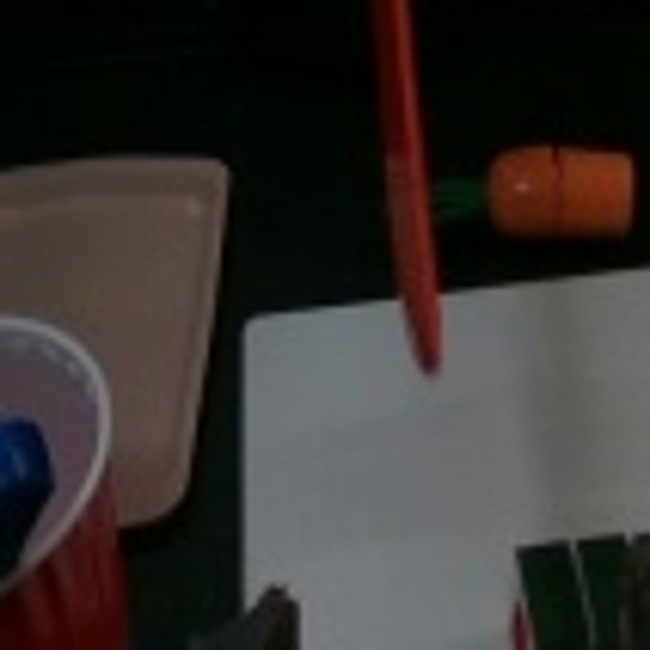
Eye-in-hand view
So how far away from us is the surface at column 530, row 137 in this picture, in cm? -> Approximately 57.6cm.
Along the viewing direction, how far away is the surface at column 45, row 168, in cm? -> Approximately 58.3cm.
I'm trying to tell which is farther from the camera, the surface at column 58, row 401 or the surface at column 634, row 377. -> The surface at column 634, row 377.
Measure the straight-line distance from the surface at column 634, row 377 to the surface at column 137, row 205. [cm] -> Approximately 28.7cm.
